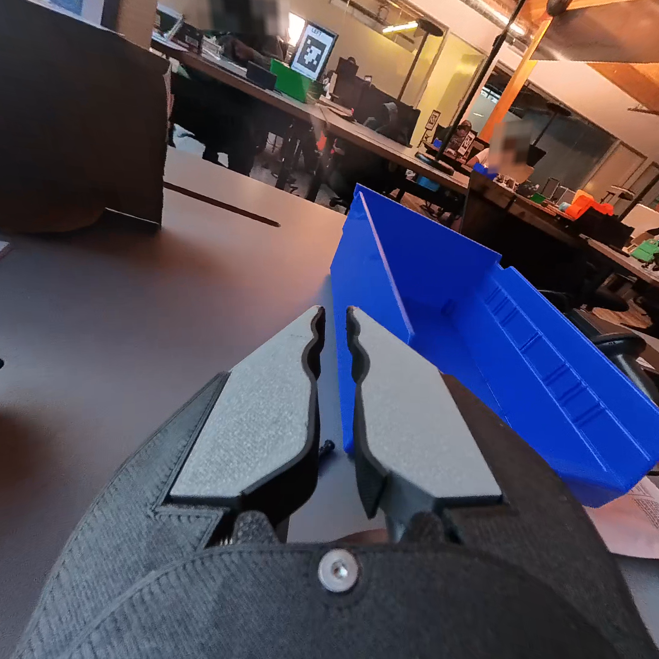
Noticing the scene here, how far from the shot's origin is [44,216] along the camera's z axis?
26.8 cm

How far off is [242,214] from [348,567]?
46.4 cm

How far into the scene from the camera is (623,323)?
284.9 cm

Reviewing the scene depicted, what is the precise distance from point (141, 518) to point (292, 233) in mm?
448

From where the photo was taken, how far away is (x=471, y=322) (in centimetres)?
42.4

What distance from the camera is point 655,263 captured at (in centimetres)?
251.2

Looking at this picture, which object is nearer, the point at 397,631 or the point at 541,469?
the point at 397,631

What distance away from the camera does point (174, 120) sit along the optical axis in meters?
1.912

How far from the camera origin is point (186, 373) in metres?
0.220

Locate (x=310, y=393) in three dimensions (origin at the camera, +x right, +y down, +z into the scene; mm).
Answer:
(-5, 17, 88)

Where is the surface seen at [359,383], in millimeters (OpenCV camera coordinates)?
(10, 18, 107)

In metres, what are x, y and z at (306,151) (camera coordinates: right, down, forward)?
(-0.121, -0.959, 1.848)

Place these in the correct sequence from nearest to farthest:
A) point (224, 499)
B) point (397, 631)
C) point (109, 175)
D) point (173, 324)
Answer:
1. point (397, 631)
2. point (224, 499)
3. point (173, 324)
4. point (109, 175)

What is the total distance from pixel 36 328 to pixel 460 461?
0.804 ft

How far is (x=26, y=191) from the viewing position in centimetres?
25.3

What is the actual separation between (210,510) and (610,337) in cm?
55.4

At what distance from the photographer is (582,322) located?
627 millimetres

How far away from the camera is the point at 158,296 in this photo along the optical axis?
0.874ft

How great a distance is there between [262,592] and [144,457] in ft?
0.131

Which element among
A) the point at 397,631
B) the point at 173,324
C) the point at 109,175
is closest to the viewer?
the point at 397,631

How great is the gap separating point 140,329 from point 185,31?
167.5 centimetres

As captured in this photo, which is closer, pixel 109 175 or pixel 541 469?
pixel 541 469

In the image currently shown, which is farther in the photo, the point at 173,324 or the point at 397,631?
the point at 173,324
